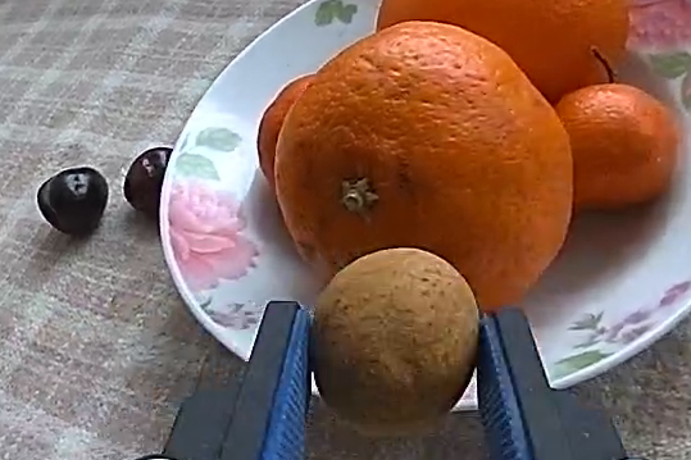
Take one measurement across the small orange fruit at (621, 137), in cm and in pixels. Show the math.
True size: about 3.2 cm
Opposite edges: (611, 84), (634, 204)
Size in the image = sqrt((634 - 611)^2 + (204 - 84)^2) = 122 px
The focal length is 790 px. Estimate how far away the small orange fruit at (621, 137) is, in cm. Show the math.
Distance from the camera = focal length * true size / size in the image = 790 * 3.2 / 122 = 20.7 cm
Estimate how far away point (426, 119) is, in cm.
16.9
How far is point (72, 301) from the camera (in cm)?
25.7
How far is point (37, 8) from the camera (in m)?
0.431
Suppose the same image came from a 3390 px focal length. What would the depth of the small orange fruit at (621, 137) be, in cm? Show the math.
Distance from the camera = focal length * true size / size in the image = 3390 * 3.2 / 122 = 88.9 cm
